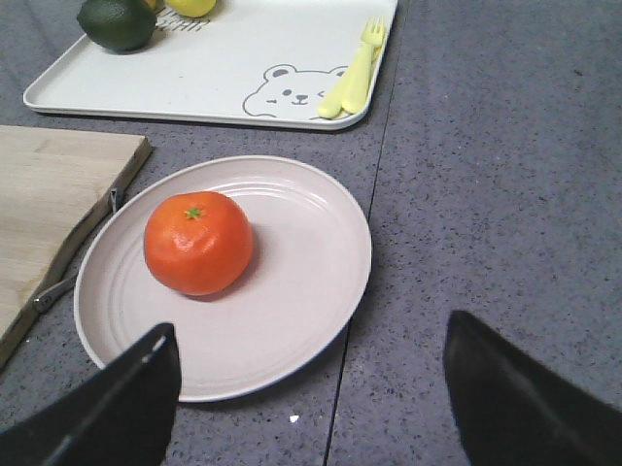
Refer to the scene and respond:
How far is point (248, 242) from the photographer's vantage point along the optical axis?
0.320 meters

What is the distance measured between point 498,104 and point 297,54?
219 mm

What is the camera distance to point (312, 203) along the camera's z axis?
364 mm

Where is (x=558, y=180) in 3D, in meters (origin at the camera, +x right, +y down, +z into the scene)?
(0.188, -0.031, 0.363)

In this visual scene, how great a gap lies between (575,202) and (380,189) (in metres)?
0.139

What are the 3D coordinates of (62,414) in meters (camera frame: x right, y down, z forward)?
(-0.039, 0.030, 0.076)

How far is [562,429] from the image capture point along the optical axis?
6.7 centimetres

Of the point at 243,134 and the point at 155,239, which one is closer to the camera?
the point at 155,239

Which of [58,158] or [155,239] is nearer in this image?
[155,239]

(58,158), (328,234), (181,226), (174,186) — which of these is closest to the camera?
(181,226)

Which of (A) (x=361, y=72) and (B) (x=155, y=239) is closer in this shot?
(B) (x=155, y=239)

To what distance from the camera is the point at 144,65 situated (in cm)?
55.1

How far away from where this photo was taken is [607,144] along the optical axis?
1.252ft

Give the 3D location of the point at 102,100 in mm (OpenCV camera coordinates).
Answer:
(-218, -129, 512)

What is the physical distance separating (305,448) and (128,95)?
40.8 centimetres

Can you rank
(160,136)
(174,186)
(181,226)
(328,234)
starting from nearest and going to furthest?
(181,226)
(328,234)
(174,186)
(160,136)

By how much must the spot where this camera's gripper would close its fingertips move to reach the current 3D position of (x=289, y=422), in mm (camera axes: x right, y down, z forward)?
(-13, 80, 151)

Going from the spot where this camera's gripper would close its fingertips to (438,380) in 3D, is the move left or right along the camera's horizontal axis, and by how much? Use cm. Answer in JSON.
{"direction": "right", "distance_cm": 7.1}

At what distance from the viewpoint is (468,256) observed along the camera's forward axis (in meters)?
0.326

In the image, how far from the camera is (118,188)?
1.317ft

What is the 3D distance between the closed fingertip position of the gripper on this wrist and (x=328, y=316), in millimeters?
183

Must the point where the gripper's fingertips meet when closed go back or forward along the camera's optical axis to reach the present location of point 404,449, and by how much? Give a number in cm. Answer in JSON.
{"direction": "forward", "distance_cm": 13.4}

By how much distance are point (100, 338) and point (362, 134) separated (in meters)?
0.265

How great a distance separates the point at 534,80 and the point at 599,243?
19.6cm

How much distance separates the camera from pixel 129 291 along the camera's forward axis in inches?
13.18

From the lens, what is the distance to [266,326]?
12.07 inches

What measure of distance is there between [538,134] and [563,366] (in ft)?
0.677
